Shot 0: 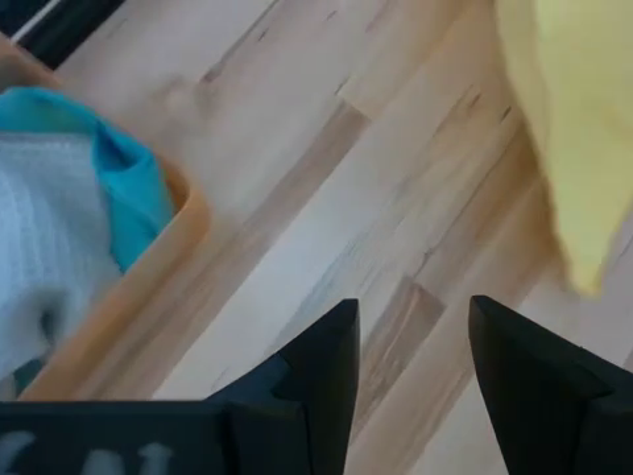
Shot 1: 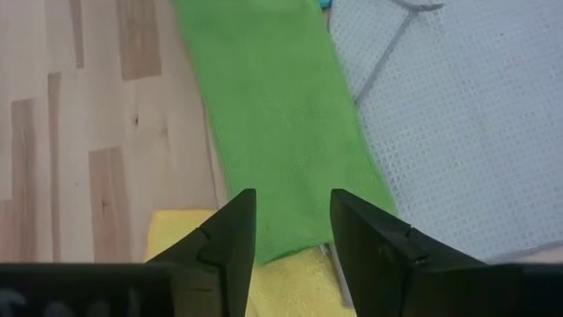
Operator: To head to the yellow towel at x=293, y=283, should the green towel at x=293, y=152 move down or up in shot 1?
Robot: down
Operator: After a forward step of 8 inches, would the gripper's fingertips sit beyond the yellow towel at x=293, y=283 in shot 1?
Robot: yep
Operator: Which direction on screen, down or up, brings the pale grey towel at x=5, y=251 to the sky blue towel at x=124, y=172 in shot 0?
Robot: up
